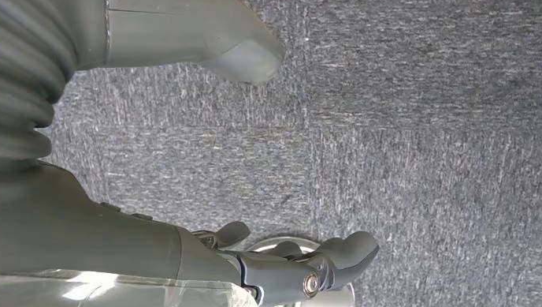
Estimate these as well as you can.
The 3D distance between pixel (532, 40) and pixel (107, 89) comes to eight hundred fifty-nine millimetres.
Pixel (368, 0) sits six hundred twenty-one millimetres from the camera.
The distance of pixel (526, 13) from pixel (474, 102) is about one hundred seventy-one millimetres.
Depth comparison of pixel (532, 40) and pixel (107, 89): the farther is pixel (107, 89).
